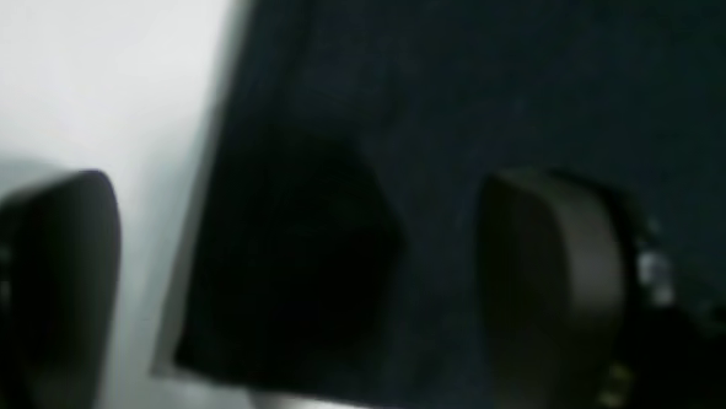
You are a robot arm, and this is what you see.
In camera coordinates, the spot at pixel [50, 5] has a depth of 13.2 cm.
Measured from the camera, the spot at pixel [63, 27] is 13.2 cm away.
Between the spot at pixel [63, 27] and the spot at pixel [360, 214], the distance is 7.3 cm.
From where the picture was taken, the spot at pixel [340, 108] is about 15.1 cm away.
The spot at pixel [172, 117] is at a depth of 13.5 cm.
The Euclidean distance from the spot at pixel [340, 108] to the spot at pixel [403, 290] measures 4.3 cm.
